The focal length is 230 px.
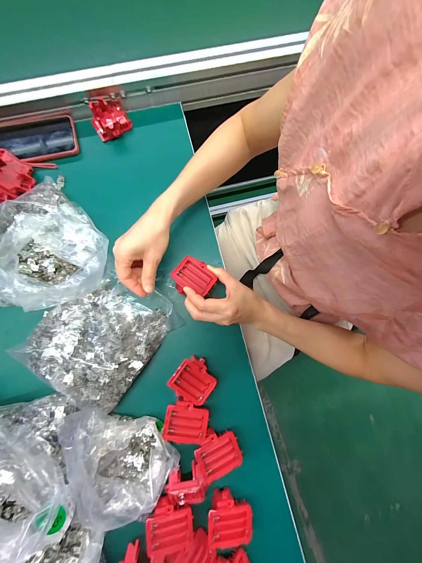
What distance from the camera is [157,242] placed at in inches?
12.66

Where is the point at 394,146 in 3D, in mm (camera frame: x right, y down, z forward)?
(146, -108, 181)

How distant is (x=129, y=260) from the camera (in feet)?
1.048

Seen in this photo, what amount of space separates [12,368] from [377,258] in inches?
21.61

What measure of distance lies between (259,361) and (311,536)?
3.781ft

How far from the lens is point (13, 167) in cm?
39.4

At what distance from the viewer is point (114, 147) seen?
0.436m

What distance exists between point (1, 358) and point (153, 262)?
314mm

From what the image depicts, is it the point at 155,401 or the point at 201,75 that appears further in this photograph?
the point at 201,75

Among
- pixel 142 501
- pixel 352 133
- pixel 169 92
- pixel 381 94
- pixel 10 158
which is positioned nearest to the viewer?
pixel 381 94

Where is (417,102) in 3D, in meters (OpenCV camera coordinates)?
(0.150, -0.129, 0.164)

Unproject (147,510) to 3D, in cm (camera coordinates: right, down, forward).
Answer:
(-8.9, 32.1, 32.0)

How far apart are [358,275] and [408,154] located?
125 mm

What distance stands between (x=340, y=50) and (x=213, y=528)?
1.948ft

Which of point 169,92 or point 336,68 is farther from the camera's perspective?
point 169,92

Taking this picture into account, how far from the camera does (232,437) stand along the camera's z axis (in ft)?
1.164

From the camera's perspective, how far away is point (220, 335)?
0.412 m

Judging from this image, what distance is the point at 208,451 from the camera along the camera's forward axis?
0.345 m

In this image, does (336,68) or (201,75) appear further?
(201,75)

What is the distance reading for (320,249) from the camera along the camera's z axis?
29.5cm

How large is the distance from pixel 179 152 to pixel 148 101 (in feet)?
0.372

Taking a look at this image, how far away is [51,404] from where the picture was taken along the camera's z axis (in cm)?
33.5

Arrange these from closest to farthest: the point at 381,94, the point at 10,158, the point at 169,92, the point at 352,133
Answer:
1. the point at 381,94
2. the point at 352,133
3. the point at 10,158
4. the point at 169,92
